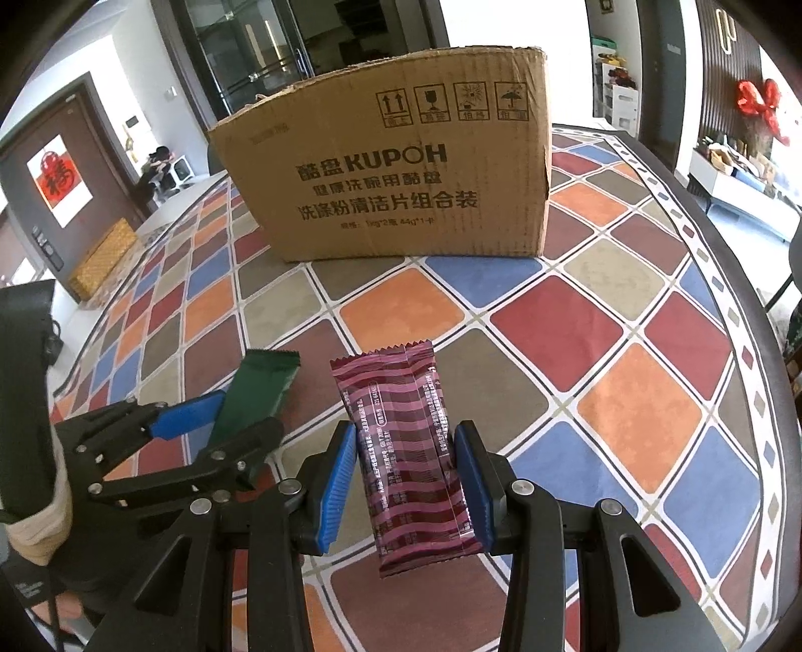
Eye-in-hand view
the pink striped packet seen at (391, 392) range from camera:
4.8 inches
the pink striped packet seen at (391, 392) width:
1.4 inches
